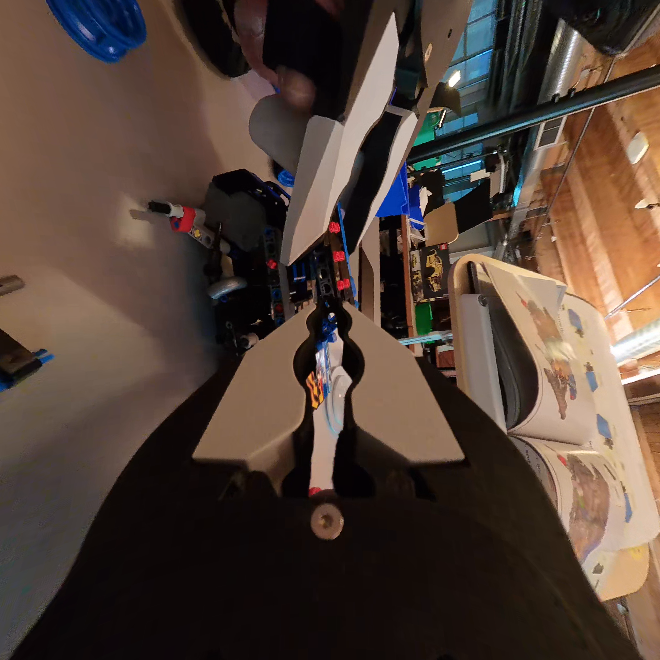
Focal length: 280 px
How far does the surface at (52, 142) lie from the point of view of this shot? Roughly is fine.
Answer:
11 centimeters.
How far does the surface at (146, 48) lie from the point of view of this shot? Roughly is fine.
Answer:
16 centimeters.
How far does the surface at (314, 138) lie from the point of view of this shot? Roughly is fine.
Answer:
11 centimeters.
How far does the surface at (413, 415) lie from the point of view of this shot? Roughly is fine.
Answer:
7 centimeters.
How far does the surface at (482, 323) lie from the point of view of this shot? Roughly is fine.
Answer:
27 centimeters.
